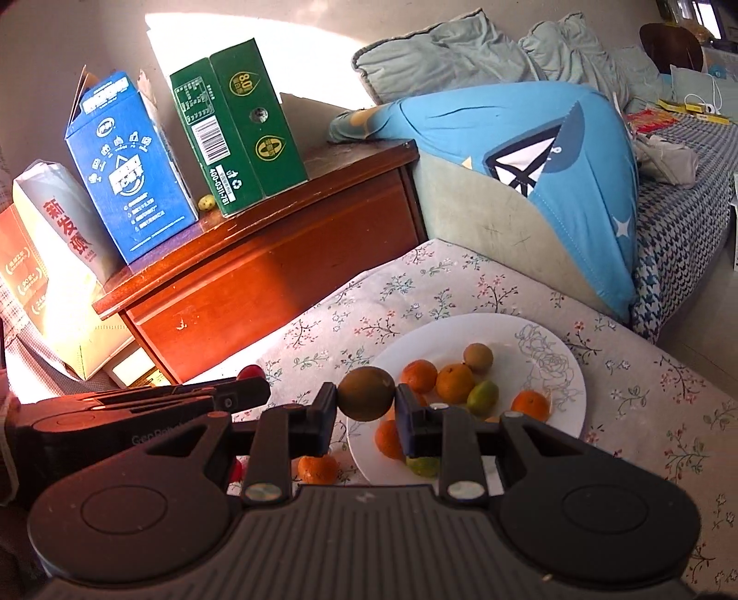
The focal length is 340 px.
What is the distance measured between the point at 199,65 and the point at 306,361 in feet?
1.228

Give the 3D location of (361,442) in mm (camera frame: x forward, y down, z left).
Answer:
(271, 110, 2)

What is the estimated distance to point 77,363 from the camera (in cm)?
42.6

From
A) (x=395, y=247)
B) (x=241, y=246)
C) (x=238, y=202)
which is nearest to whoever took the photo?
(x=238, y=202)

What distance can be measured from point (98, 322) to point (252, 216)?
0.311 metres

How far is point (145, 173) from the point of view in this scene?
1.291ft

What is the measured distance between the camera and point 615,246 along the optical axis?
24.5cm

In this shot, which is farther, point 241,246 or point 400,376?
point 241,246

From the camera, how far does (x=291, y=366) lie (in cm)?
40.2

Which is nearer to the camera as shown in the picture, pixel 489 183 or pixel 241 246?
pixel 489 183

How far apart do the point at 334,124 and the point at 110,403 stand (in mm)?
714

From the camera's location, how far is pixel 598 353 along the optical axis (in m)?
0.255

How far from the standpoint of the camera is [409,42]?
59.1 cm

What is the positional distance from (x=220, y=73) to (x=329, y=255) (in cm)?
28.5

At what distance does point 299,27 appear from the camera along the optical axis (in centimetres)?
61.5

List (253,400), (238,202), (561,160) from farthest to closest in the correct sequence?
(238,202)
(561,160)
(253,400)

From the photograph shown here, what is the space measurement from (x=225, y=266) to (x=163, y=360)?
17.2 cm

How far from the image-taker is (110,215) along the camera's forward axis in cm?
39.0

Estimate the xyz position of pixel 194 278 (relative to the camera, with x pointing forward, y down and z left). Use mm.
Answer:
(405, -41, 218)

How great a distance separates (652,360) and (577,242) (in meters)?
0.132

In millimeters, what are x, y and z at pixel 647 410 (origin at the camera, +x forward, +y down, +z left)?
(194, 79, -225)

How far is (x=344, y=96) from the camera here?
73.4 cm

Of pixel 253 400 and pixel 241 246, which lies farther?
pixel 241 246
